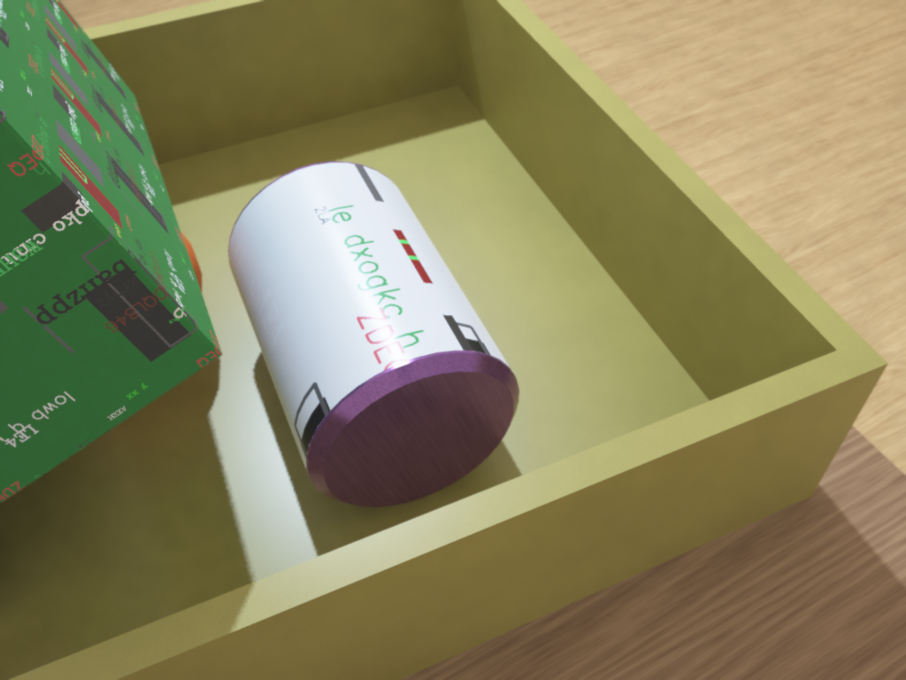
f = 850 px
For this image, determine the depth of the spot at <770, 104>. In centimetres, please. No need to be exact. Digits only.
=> 173
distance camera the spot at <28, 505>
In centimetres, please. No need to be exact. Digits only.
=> 30
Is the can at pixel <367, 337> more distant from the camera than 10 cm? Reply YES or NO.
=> YES.
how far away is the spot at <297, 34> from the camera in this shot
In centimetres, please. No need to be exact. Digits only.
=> 41
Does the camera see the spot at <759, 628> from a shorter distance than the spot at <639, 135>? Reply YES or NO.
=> YES.
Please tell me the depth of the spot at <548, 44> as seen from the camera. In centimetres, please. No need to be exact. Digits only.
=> 36
